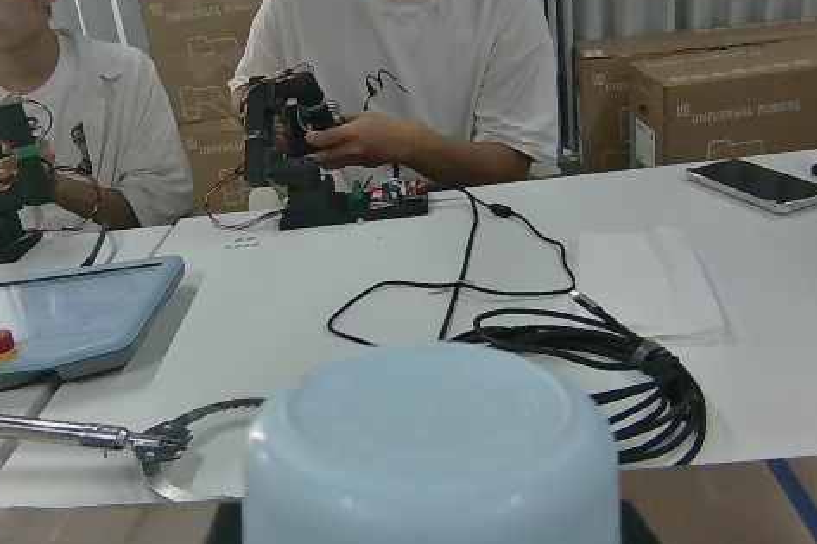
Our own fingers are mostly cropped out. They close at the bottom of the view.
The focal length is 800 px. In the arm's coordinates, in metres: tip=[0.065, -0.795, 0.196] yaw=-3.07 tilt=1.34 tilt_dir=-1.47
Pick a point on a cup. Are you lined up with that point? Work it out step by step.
Cup: pixel (430, 503)
Spot straight below the gripper: (421, 539)
Gap right in the picture ≈ 0.003 m
Gap up in the picture ≈ -0.044 m, ignoring height (the point only appears above the landing spot because of the viewpoint)
Picture right, in the arm's axes = (cos(yaw), sin(yaw)) = (cos(-3.07), sin(-3.07)) = (-0.997, -0.072)
Picture up, in the arm's axes = (-sin(yaw), cos(yaw)) = (0.072, -0.997)
Move = gap right * picture right + gap up * picture up = 0.003 * (-0.997, -0.072) + (-0.044) * (0.072, -0.997) = (-0.006, 0.044) m
New position = tip + move = (0.065, -0.795) + (-0.006, 0.044) = (0.059, -0.751) m
Length of the move = sqrt((-0.006)^2 + 0.044^2) = 0.044 m
Lined up (within 0.02 m)? 0.044 >= 0.02, so no
